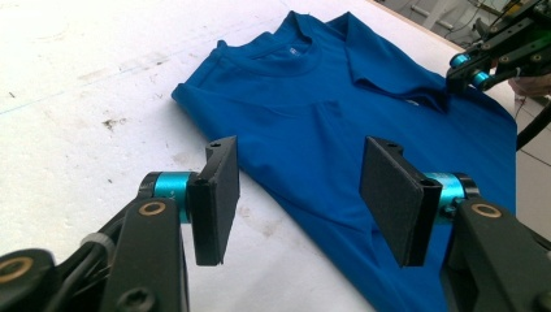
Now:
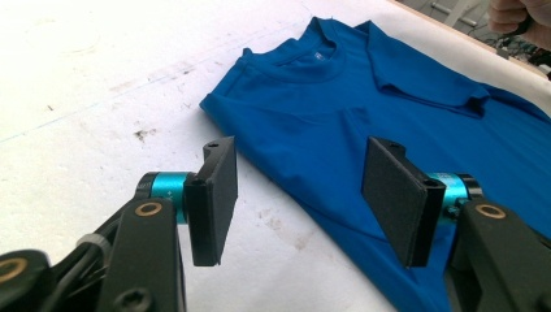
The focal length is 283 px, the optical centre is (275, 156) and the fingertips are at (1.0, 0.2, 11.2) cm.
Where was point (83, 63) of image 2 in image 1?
[50, 50]
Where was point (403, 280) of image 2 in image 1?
[365, 263]
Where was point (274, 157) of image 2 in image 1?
[245, 148]
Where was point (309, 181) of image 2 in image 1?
[280, 171]
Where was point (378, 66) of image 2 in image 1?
[354, 62]
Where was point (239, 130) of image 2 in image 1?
[211, 121]
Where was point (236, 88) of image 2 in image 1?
[209, 80]
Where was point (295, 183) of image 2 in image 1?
[265, 173]
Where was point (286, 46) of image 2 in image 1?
[261, 39]
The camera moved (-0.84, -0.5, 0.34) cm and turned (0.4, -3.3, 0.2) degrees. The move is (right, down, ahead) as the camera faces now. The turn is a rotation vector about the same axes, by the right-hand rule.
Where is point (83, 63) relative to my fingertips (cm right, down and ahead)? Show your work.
Same point in image 1: (50, 50)
Lens distortion: small
Corrected for the turn = (50, 50) rotated by (-0.4, 3.3, -0.2) degrees = (76, 57)
Disparity in x = 76 - 83 = -7 px, too small to triangulate
Depth by eye ≈ 21.0 cm
Right of the camera ≈ -14.4 cm
Down from the camera ≈ -7.0 cm
Offset = (right, down, depth) - fingertips = (-14.4, -7.0, 21.0) - (1.0, 0.2, 11.2) = (-15.4, -7.2, 9.8) cm
Between the fingers? no
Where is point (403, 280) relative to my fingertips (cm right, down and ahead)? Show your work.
Same point in image 1: (365, 263)
Lens distortion: small
Corrected for the turn = (365, 263) rotated by (-0.4, 3.3, -0.2) degrees = (384, 267)
Disparity in x = 384 - 403 = -19 px
Pixels from centre = 384 - 275 = 109 px
Depth = (focal length · move right - pixels from centre · move ahead) / disparity = (283 · (-0.84) - 109 · 0.34) / (-19) = (-237.72 - 37.06) / (-19) = -274.78 / (-19) = 14.5 cm
Right of the camera = (x - centre x) · depth / focal length = (403 - 275) · 14.5 / 283 = 6.6 cm
Down from the camera = (y - centre y) · depth / focal length = (280 - 156) · 14.5 / 283 = 6.4 cm
Offset = (right, down, depth) - fingertips = (6.6, 6.4, 14.5) - (1.0, 0.2, 11.2) = (5.6, 6.2, 3.3) cm
Between the fingers? no
